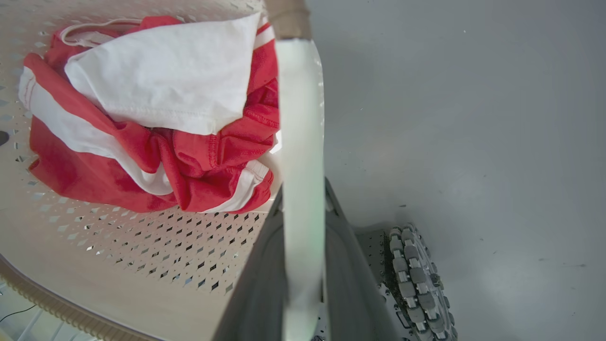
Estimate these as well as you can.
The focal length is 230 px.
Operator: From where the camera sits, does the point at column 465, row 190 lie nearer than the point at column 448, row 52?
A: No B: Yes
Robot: A
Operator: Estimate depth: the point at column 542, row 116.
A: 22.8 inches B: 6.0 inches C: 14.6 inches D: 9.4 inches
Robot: D
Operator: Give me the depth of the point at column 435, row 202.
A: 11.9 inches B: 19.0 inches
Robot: A
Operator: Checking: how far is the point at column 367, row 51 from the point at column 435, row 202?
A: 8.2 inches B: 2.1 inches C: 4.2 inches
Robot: A
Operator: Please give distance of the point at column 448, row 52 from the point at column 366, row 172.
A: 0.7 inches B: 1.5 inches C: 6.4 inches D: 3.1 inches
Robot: C
